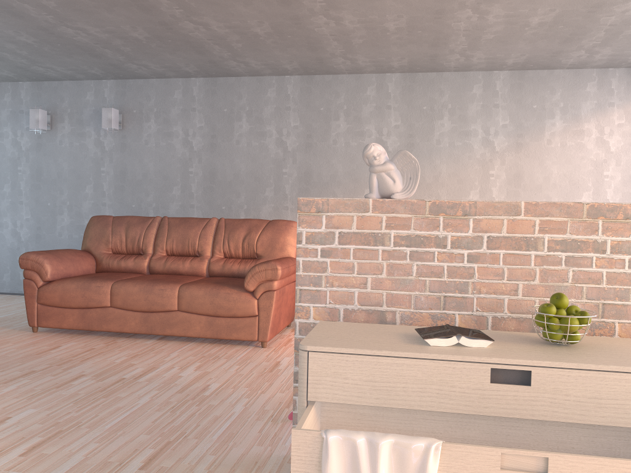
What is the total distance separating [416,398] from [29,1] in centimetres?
392

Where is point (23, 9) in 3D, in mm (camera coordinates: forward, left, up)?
(4036, 2160, 1677)

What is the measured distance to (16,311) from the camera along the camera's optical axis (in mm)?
5345

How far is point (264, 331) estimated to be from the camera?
4.05 meters

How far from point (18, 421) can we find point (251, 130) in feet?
12.8

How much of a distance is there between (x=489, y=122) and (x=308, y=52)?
1.92 meters

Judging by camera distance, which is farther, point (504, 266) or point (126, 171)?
point (126, 171)

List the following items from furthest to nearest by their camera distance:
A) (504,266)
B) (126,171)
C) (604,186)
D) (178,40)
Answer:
(126,171), (604,186), (178,40), (504,266)

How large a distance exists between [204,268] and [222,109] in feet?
6.51

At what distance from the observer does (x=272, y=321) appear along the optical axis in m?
4.08

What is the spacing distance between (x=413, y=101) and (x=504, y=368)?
14.5 ft

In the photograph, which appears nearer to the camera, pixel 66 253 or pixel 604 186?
pixel 66 253

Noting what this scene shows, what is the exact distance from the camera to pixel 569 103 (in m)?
5.27

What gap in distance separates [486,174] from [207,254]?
9.27 feet

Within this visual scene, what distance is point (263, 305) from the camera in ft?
13.3

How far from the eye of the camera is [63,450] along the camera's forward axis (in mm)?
2249

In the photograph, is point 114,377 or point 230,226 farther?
point 230,226

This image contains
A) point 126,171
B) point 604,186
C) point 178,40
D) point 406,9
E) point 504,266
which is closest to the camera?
point 504,266

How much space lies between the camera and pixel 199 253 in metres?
4.86

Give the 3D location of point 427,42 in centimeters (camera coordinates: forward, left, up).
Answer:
(456, -93, 162)

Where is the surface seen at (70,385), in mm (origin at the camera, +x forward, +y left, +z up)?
(3090, 1385, -845)

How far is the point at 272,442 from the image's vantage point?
2378 millimetres

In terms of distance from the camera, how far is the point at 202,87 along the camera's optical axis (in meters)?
5.91
